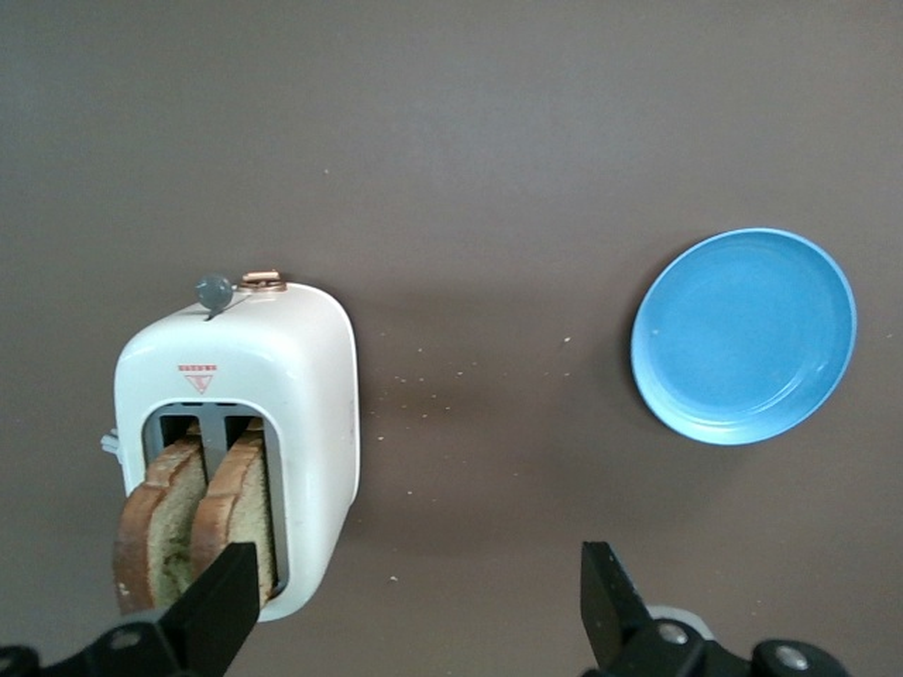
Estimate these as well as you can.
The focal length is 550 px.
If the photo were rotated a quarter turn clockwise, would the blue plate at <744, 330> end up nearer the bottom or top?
bottom
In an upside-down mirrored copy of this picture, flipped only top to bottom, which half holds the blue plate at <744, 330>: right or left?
right
